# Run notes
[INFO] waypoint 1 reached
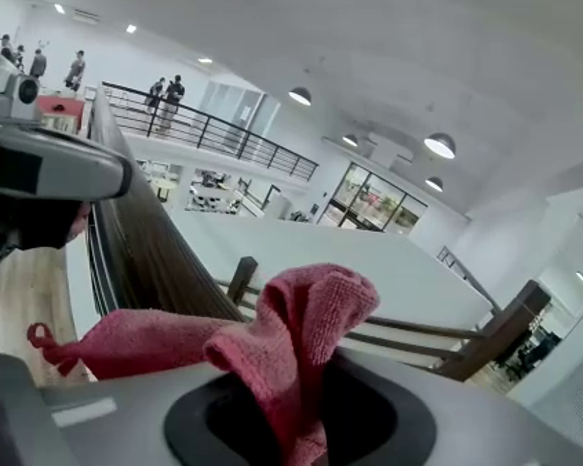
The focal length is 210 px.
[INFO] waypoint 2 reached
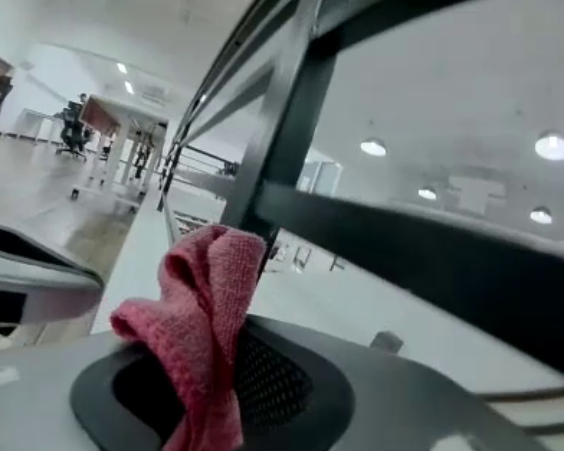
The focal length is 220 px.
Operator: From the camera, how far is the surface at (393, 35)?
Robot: Roughly 246 cm
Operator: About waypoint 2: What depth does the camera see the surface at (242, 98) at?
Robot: Roughly 34 cm
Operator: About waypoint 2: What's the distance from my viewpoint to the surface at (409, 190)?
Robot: Roughly 652 cm
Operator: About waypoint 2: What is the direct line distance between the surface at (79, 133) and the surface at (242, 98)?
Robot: Roughly 443 cm
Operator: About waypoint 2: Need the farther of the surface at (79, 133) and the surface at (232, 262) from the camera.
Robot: The surface at (79, 133)
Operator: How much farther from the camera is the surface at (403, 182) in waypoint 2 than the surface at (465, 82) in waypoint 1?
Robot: 447 cm
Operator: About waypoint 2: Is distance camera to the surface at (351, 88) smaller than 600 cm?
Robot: Yep
